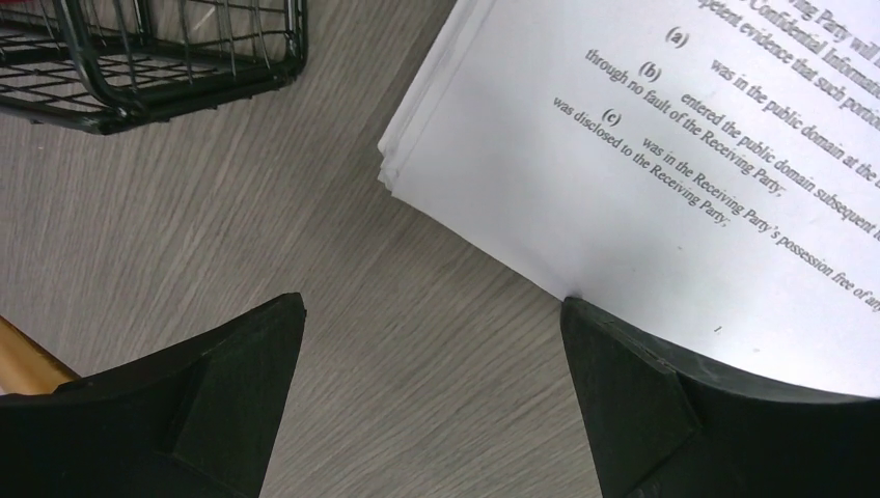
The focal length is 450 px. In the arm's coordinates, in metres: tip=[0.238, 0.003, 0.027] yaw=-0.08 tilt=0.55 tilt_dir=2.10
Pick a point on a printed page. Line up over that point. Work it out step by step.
Printed page: pixel (645, 153)
Spot straight below the gripper: (445, 283)
Gap right in the image ~ 0.058 m
Gap up in the image ~ 0.054 m
Image right, in the arm's axes = (cos(yaw), sin(yaw)) = (cos(-0.08), sin(-0.08)) = (0.997, -0.080)
Image up, in the arm's axes = (-sin(yaw), cos(yaw)) = (0.080, 0.997)
Move = gap right * image right + gap up * image up = 0.058 * (0.997, -0.080) + 0.054 * (0.080, 0.997) = (0.062, 0.049) m
Goal = tip + move = (0.238, 0.003) + (0.062, 0.049) = (0.300, 0.052) m
Length of the move = sqrt(0.062**2 + 0.049**2) = 0.079 m
Lined up before the move (within 0.02 m)? 0.079 >= 0.02, so no
